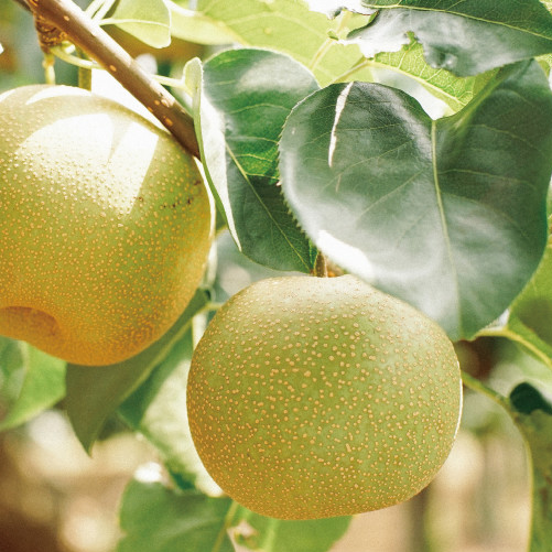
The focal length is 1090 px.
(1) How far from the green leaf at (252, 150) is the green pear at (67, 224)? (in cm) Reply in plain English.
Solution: The segment joining the green pear at (67, 224) and the green leaf at (252, 150) has a length of 6.4 cm.
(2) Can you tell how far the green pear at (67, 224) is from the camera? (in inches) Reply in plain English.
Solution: From where the picture was taken, the green pear at (67, 224) is about 13.2 in away.
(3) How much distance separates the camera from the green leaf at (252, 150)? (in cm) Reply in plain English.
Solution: From where the picture was taken, the green leaf at (252, 150) is about 34.7 cm away.
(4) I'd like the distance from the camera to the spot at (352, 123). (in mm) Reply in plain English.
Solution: Seen from the camera, the spot at (352, 123) lies at a depth of 316 mm.
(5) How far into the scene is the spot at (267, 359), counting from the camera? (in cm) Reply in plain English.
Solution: The distance from the camera to the spot at (267, 359) is 32.4 cm.
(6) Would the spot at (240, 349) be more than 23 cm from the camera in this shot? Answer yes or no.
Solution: yes
